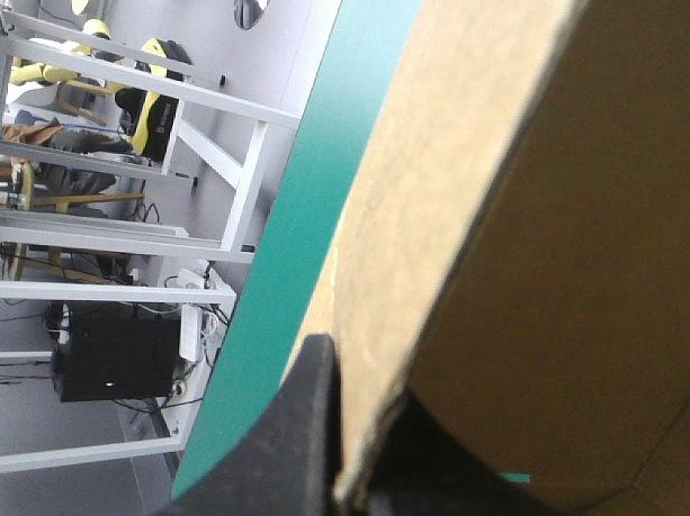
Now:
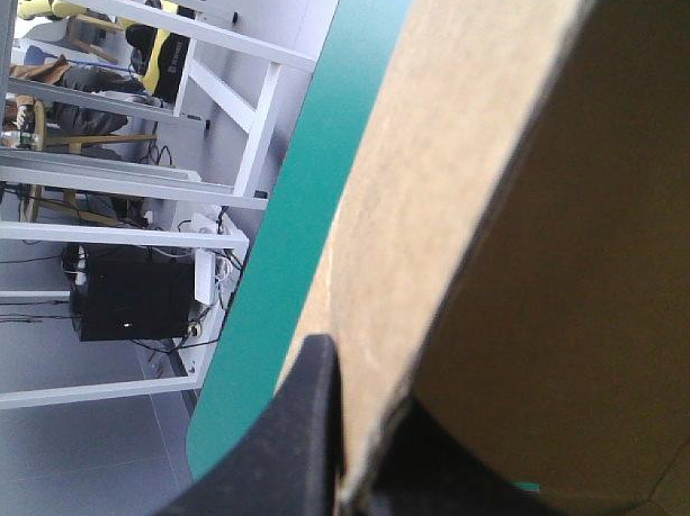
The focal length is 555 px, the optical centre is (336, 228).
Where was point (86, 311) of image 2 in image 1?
[67, 371]
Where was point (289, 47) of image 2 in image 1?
[275, 107]
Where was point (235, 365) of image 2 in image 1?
[224, 413]
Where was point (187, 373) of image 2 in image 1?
[170, 434]
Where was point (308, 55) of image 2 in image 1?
[293, 114]
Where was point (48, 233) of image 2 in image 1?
[32, 291]
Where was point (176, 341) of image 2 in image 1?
[159, 400]
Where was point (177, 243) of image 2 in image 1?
[163, 299]
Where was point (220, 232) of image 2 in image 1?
[206, 287]
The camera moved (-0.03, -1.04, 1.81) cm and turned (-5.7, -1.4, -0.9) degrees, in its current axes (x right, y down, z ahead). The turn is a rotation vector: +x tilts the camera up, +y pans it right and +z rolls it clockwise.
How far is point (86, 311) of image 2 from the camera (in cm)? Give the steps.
Match in image 1: (67, 371)
Lens distortion: small
Corrected for the turn = (67, 371) rotated by (5.7, 1.4, 0.9) degrees = (87, 308)
Shift in y = 308 - 311 = -3 px, too small to triangulate
Depth by eye: about 216.7 cm
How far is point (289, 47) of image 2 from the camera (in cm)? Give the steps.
Match in image 1: (275, 107)
Lens distortion: small
Corrected for the turn = (275, 107) rotated by (5.7, 1.4, 0.9) degrees = (290, 47)
Shift in x = 290 - 289 = 1 px, too small to triangulate
Depth by eye: about 201.8 cm
